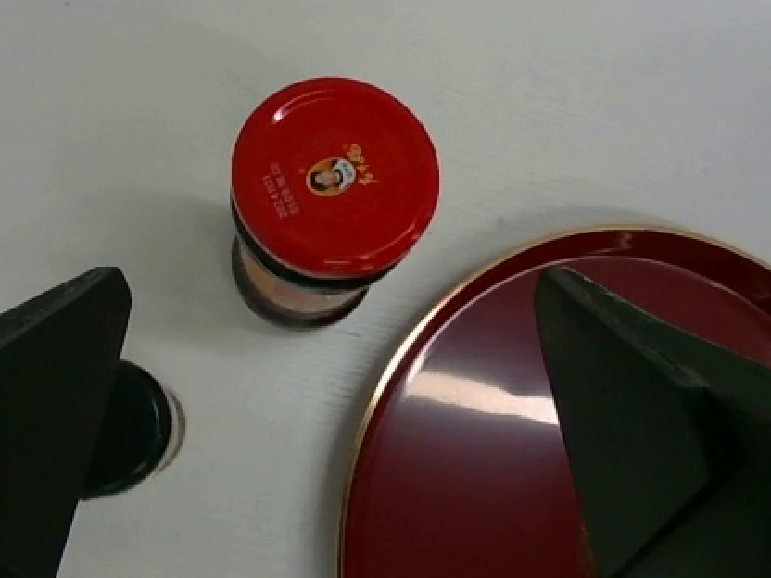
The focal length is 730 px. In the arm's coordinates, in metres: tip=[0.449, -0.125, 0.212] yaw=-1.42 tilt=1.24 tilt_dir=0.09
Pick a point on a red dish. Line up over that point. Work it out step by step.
Red dish: pixel (462, 532)
Where the gripper would land: (259, 387)
Offset right in the picture ≈ 0.094 m
Offset up in the picture ≈ -0.063 m
Picture right, in the arm's axes = (cos(yaw), sin(yaw)) = (cos(-1.42), sin(-1.42)) = (0.150, -0.989)
Picture up, in the arm's axes = (-sin(yaw), cos(yaw)) = (0.989, 0.150)
Move = offset right × picture right + offset up × picture up = 0.094 × (0.150, -0.989) + (-0.063) × (0.989, 0.150) = (-0.048, -0.102) m
New position = tip + move = (0.449, -0.125) + (-0.048, -0.102) = (0.401, -0.227) m
Distance to move = √((-0.048)² + (-0.102)²) = 0.113 m
Lined up before moving (within 0.02 m)? 0.113 ≥ 0.02, so no
